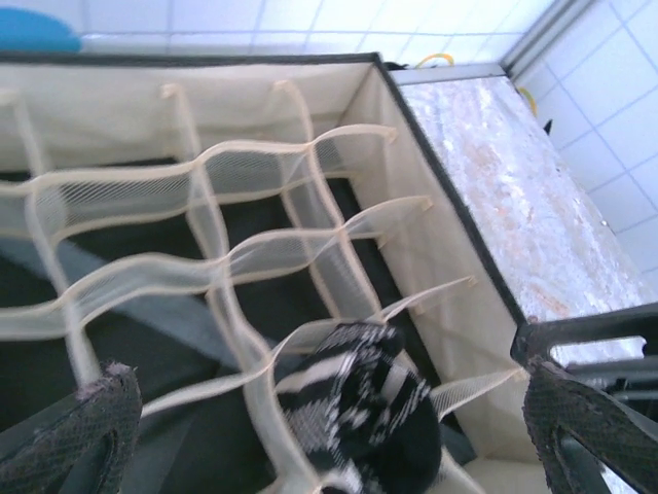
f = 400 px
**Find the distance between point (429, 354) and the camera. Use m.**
approximately 0.333 m

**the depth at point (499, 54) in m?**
approximately 0.609 m

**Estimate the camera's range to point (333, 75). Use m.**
approximately 0.305 m

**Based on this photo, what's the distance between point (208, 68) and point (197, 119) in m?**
approximately 0.041 m

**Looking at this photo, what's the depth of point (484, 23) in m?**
approximately 0.518 m

